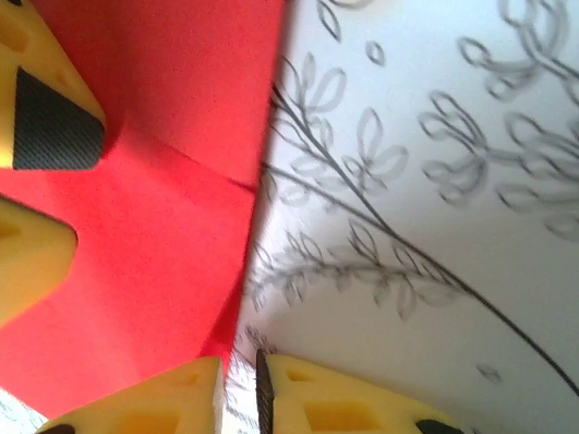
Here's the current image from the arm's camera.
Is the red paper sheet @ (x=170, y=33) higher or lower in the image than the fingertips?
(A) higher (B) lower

A

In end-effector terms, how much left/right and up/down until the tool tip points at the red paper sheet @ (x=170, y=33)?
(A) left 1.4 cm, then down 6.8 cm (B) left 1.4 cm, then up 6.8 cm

B

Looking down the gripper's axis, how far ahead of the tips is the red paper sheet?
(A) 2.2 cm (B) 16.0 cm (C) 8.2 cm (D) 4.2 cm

A

